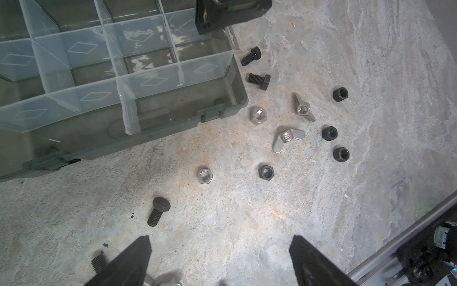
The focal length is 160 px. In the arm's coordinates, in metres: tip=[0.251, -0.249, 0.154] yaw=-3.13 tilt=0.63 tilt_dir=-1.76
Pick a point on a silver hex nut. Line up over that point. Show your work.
Silver hex nut: at (205, 175)
Going straight down, the gripper lands at: (204, 204)
Error right in the image ≈ -0.001 m
Error up in the image ≈ 0.040 m
Image right, in the arm's axes = (cos(yaw), sin(yaw)) = (cos(-3.13), sin(-3.13)) = (-1.000, -0.012)
Image up, in the arm's axes = (-sin(yaw), cos(yaw)) = (0.012, -1.000)
Move = error right × image right + error up × image up = -0.001 × (-1.000, -0.012) + 0.040 × (0.012, -1.000) = (0.001, -0.040) m
Goal = tip + move = (0.251, -0.249) + (0.001, -0.040) = (0.252, -0.289) m
Length of the move = √(0.001² + (-0.040)²) = 0.040 m
Lined up to begin with (within 0.02 m)? 0.040 ≥ 0.02, so no
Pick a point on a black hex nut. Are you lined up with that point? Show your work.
Black hex nut: at (266, 171)
Going straight down, the gripper lands at: (204, 204)
Error right in the image ≈ 0.098 m
Error up in the image ≈ 0.045 m
Image right, in the arm's axes = (cos(yaw), sin(yaw)) = (cos(-3.13), sin(-3.13)) = (-1.000, -0.012)
Image up, in the arm's axes = (-sin(yaw), cos(yaw)) = (0.012, -1.000)
Move = error right × image right + error up × image up = 0.098 × (-1.000, -0.012) + 0.045 × (0.012, -1.000) = (-0.097, -0.046) m
Goal = tip + move = (0.251, -0.249) + (-0.097, -0.046) = (0.154, -0.295) m
Length of the move = √((-0.097)² + (-0.046)²) = 0.107 m
Lined up (within 0.02 m)? 0.107 ≥ 0.02, so no
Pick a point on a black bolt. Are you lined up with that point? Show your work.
Black bolt: at (158, 210)
Going straight down, the gripper lands at: (204, 204)
Error right in the image ≈ -0.062 m
Error up in the image ≈ -0.003 m
Image right, in the arm's axes = (cos(yaw), sin(yaw)) = (cos(-3.13), sin(-3.13)) = (-1.000, -0.012)
Image up, in the arm's axes = (-sin(yaw), cos(yaw)) = (0.012, -1.000)
Move = error right × image right + error up × image up = -0.062 × (-1.000, -0.012) + (-0.003) × (0.012, -1.000) = (0.062, 0.004) m
Goal = tip + move = (0.251, -0.249) + (0.062, 0.004) = (0.313, -0.245) m
Length of the move = √(0.062² + 0.004²) = 0.062 m
Lined up (within 0.02 m)? 0.062 ≥ 0.02, so no
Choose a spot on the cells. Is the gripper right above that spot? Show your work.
Cells: at (148, 62)
Going straight down, the gripper lands at: (204, 204)
Error right in the image ≈ -0.091 m
Error up in the image ≈ 0.203 m
Image right, in the arm's axes = (cos(yaw), sin(yaw)) = (cos(-3.13), sin(-3.13)) = (-1.000, -0.012)
Image up, in the arm's axes = (-sin(yaw), cos(yaw)) = (0.012, -1.000)
Move = error right × image right + error up × image up = -0.091 × (-1.000, -0.012) + 0.203 × (0.012, -1.000) = (0.093, -0.202) m
Goal = tip + move = (0.251, -0.249) + (0.093, -0.202) = (0.344, -0.451) m
Length of the move = √(0.093² + (-0.202)²) = 0.222 m
Lined up (within 0.02 m)? 0.222 ≥ 0.02, so no
